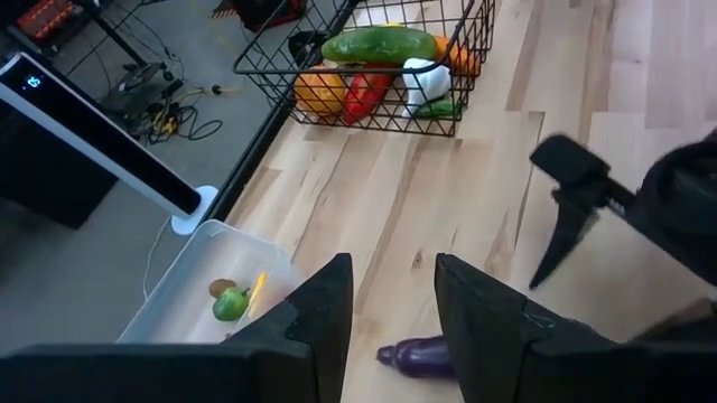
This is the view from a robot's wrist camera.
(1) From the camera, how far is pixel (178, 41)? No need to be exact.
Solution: I'd say 341 cm.
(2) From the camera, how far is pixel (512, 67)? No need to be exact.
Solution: I'd say 44 cm.
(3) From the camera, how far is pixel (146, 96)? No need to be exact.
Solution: I'd say 298 cm.
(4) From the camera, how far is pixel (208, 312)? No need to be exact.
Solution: I'd say 41 cm.
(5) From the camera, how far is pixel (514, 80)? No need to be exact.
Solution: I'd say 43 cm.
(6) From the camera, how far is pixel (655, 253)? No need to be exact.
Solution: I'd say 28 cm.
